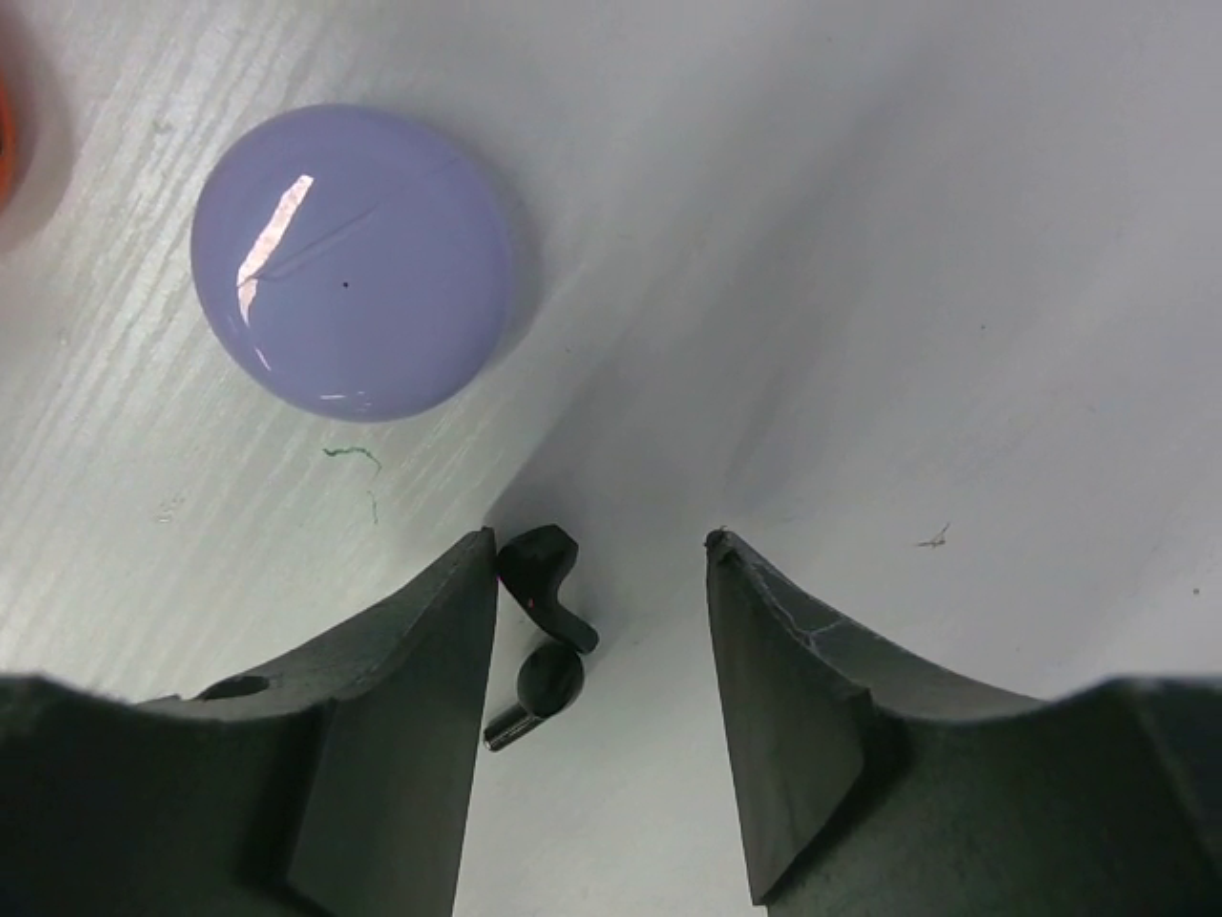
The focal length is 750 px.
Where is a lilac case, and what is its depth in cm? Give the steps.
Location: (354, 258)
Opposite edges: (191, 263), (512, 263)
Size in pixels = 512 - 191 = 321 px
Physical size ≈ 4.8 cm
Depth = focal length × physical size / size in pixels = 750 × 4.8 / 321 = 11.2 cm
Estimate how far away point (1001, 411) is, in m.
0.154
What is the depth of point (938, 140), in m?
0.132
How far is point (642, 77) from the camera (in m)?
0.123
